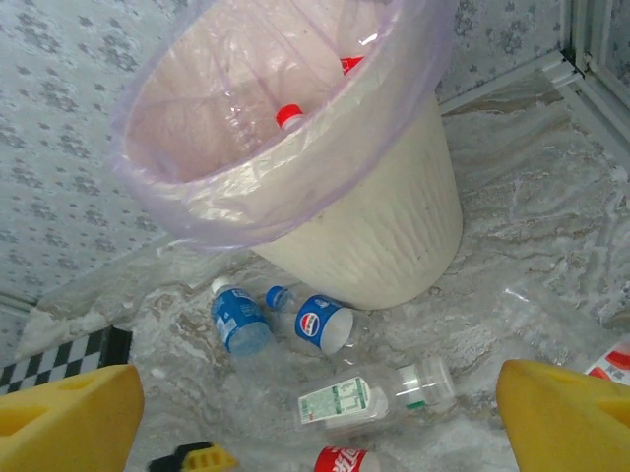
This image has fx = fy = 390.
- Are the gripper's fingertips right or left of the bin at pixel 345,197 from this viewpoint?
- Left
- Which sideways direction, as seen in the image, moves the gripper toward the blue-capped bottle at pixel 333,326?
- Right
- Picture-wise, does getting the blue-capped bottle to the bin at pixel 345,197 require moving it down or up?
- Up
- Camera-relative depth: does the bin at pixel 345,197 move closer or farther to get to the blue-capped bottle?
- Farther
